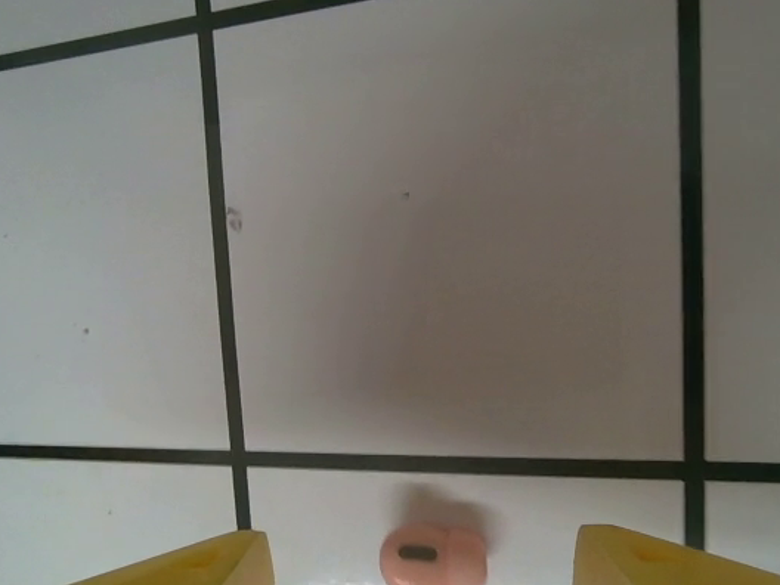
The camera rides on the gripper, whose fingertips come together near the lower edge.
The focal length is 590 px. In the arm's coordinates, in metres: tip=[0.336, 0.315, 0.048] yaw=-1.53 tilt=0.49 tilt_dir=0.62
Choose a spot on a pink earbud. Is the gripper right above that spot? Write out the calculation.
Pink earbud: at (435, 562)
Going straight down, the gripper lands at: (464, 493)
Gap right in the image: about -0.003 m
Gap up in the image: about -0.011 m
Image right, in the arm's axes = (cos(yaw), sin(yaw)) = (cos(-1.53), sin(-1.53)) = (0.041, -0.999)
Image up, in the arm's axes = (-sin(yaw), cos(yaw)) = (0.999, 0.041)
Move = gap right * image right + gap up * image up = -0.003 * (0.041, -0.999) + (-0.011) * (0.999, 0.041) = (-0.011, 0.003) m
New position = tip + move = (0.336, 0.315) + (-0.011, 0.003) = (0.325, 0.318) m
Distance to move = sqrt((-0.011)^2 + 0.003^2) = 0.011 m
Lined up (within 0.02 m)? 0.011 < 0.02, so yes
